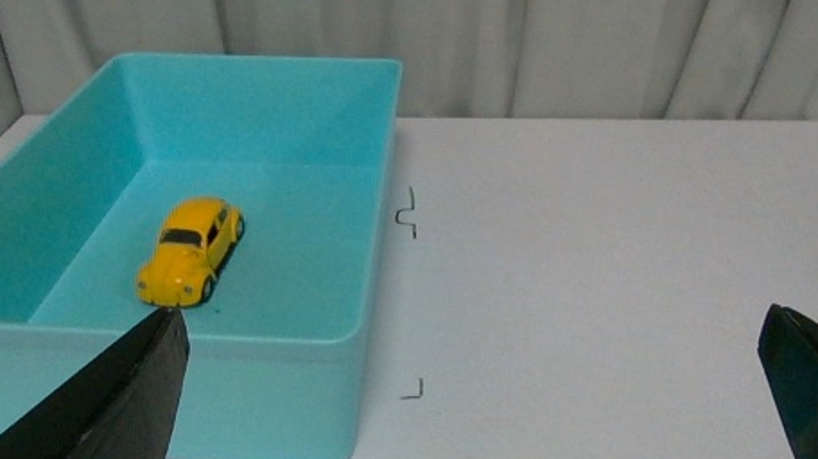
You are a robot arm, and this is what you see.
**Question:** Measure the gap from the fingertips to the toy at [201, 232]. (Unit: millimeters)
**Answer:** about 381mm

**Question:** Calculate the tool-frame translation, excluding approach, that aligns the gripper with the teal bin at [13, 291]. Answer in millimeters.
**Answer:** left 243mm and down 216mm

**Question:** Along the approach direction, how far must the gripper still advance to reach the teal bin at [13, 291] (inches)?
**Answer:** about 10.3in

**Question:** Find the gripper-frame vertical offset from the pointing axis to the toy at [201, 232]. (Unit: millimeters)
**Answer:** down 198mm

